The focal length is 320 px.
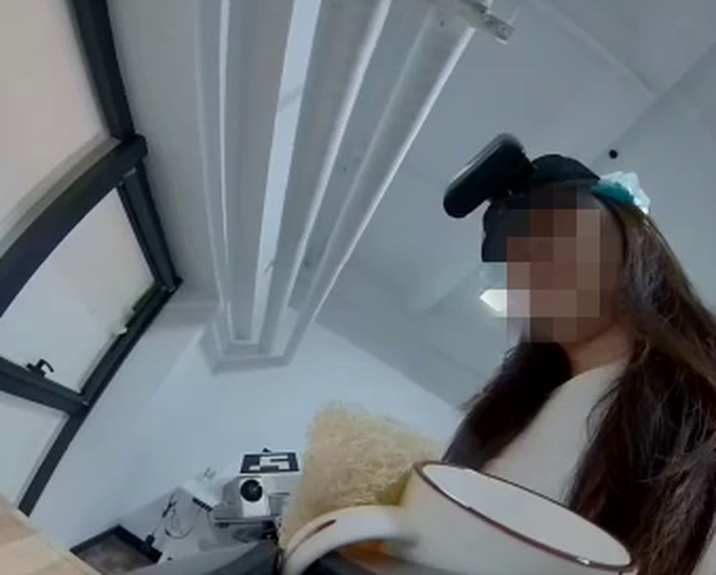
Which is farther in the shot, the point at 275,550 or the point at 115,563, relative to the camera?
the point at 115,563

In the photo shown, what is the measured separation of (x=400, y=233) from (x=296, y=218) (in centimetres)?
166.1

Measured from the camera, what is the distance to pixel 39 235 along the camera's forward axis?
2.198ft

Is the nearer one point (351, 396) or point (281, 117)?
point (281, 117)

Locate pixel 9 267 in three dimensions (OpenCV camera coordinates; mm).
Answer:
(-921, -136, 586)

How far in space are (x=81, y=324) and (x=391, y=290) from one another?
2.808 metres

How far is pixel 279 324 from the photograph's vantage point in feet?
7.032

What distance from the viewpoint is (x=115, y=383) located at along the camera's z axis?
3.985 ft

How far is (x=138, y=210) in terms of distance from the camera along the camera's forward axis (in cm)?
110.8

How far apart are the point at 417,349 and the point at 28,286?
3137 mm

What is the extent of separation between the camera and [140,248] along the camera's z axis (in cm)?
127.4

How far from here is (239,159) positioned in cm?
116.4

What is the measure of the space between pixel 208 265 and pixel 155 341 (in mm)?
495

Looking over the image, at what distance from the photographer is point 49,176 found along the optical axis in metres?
0.713

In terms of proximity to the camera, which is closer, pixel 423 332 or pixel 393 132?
pixel 393 132

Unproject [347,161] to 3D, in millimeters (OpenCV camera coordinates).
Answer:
(-50, -797, 2094)

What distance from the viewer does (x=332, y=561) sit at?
0.233ft

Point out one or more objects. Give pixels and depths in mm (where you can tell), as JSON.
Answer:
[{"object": "cup", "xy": [520, 529]}, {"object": "handle", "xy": [341, 540], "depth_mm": 76}]
